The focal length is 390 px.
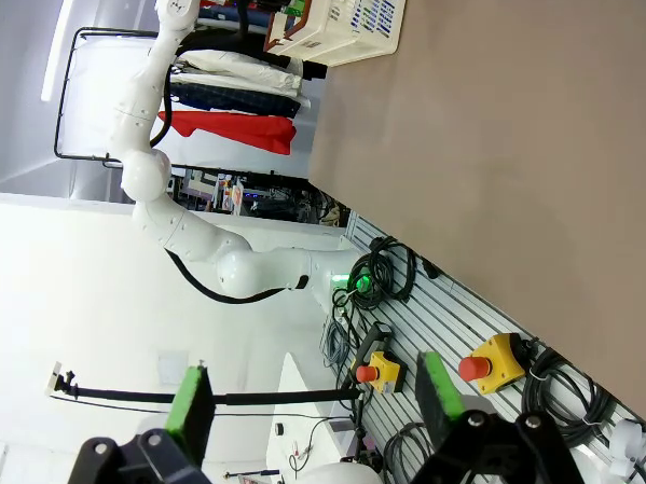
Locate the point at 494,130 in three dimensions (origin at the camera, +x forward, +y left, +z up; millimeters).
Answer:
(474, -230, 150)

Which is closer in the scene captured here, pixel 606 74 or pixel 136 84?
pixel 606 74

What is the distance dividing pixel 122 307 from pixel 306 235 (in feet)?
3.608

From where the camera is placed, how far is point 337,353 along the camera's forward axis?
3.880 ft

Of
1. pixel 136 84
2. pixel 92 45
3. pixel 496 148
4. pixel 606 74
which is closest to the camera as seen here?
pixel 606 74

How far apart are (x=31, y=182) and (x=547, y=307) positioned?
3503 millimetres

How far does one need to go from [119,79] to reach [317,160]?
2.097 m

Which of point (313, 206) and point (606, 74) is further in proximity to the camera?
point (313, 206)

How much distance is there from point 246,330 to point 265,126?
1147mm

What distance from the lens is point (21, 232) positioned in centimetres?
163.3

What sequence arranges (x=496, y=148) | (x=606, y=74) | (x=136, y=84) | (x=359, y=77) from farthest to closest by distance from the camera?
1. (x=359, y=77)
2. (x=136, y=84)
3. (x=496, y=148)
4. (x=606, y=74)

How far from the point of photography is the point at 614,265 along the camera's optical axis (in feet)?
0.996

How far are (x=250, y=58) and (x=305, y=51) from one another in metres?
1.128

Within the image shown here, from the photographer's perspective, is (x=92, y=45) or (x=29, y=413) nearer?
(x=29, y=413)

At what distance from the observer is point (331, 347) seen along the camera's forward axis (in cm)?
122.8

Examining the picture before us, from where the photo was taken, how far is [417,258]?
2.823 ft

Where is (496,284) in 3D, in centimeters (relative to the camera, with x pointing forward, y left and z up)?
(45.9, -22.0, -5.3)

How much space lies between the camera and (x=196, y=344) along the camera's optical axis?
6.620 ft

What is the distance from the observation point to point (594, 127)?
0.327m

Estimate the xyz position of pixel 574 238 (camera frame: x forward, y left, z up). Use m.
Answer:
(0.353, -0.266, 0.005)

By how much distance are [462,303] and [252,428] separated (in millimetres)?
1843

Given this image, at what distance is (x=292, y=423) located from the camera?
118.1 cm

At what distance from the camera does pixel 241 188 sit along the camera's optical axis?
320.9cm
